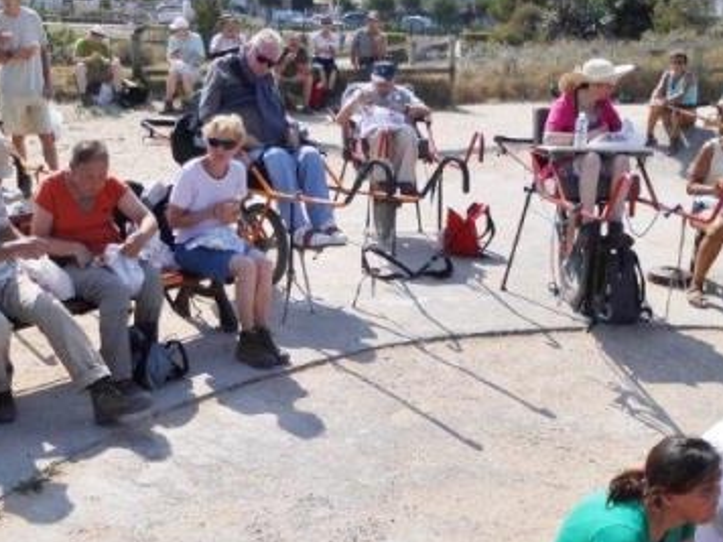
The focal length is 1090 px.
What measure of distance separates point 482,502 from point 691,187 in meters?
3.98

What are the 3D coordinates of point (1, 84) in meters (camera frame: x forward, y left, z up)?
(9.12, 2.99, 1.55)

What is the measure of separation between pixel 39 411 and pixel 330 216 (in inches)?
115

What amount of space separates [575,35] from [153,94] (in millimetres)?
16656

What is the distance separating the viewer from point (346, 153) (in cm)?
899

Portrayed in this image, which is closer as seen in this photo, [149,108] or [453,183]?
[453,183]

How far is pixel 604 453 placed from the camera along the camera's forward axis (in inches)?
201

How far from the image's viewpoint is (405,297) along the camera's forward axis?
23.7 ft

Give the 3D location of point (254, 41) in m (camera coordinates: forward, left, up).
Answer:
(7.35, 0.71, 1.54)

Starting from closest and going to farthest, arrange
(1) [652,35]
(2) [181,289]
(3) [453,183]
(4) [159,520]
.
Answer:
(4) [159,520] → (2) [181,289] → (3) [453,183] → (1) [652,35]

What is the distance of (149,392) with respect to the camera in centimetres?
538

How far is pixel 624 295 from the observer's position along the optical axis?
6736 mm

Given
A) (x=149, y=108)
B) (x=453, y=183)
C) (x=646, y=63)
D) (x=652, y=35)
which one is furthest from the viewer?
(x=652, y=35)

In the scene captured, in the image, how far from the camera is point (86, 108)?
14.7 metres

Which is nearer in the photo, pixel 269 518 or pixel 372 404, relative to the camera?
pixel 269 518

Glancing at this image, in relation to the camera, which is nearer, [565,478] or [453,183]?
[565,478]

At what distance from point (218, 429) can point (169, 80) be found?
10433 millimetres

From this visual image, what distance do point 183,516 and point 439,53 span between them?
18008mm

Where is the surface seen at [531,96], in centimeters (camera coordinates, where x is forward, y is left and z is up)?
(1872, -291, 299)

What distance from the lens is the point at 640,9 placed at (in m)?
29.6

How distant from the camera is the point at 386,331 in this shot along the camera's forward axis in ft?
21.3

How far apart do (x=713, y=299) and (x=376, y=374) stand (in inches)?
115

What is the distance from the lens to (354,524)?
4.31 m
